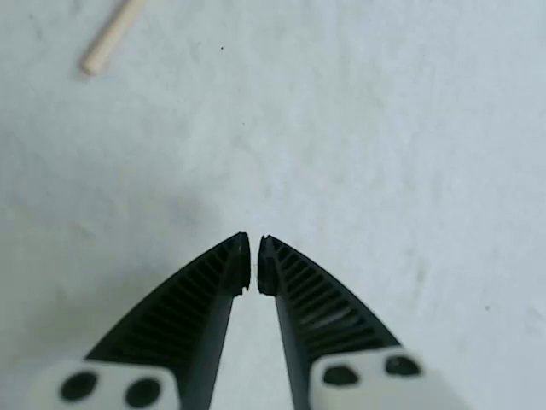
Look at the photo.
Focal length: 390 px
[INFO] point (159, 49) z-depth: 7.3 inches
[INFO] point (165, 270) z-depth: 7.0 inches
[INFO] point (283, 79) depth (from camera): 8.2 inches
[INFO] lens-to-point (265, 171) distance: 7.8 inches
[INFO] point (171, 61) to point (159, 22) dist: 0.8 inches
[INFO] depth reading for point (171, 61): 7.3 inches
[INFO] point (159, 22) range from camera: 7.3 inches
